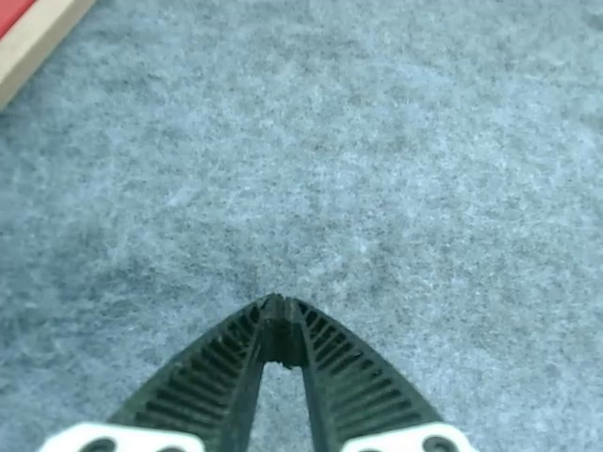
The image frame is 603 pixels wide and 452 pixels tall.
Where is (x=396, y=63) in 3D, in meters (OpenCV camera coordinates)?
(0.034, -0.067, 0.176)

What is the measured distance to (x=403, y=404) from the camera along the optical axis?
3.39 inches

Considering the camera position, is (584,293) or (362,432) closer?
(362,432)

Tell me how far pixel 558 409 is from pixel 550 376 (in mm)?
12

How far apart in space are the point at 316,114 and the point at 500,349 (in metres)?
0.111

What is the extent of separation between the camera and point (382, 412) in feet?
0.274

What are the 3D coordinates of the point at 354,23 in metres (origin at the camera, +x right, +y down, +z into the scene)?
(0.017, -0.084, 0.177)

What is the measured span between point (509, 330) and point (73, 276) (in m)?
0.151

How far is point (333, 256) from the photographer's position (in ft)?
0.495

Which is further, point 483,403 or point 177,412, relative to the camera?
point 483,403

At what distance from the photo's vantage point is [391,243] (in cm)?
15.7

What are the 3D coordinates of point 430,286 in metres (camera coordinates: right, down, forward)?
(0.043, 0.022, 0.156)

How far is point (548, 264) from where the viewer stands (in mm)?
168

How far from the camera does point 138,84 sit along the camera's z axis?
0.497 feet

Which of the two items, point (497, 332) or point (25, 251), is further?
point (497, 332)

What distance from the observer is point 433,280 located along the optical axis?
15.7cm

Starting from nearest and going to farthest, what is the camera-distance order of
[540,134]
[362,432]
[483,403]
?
[362,432] → [483,403] → [540,134]

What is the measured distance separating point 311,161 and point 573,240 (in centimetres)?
11.1

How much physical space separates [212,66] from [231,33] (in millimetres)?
16

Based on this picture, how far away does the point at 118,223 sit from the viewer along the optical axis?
0.139 meters

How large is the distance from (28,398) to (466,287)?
5.78 inches

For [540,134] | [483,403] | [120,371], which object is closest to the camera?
[120,371]

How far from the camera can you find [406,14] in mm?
183
